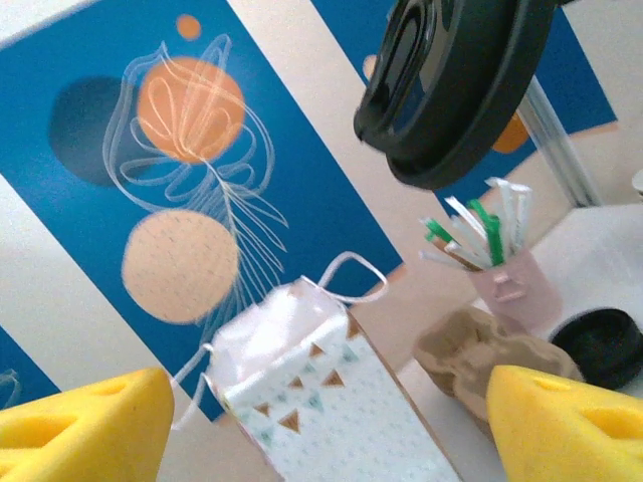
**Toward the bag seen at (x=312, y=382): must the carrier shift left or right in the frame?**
left

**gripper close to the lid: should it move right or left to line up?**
right

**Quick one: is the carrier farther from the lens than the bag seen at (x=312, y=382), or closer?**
farther

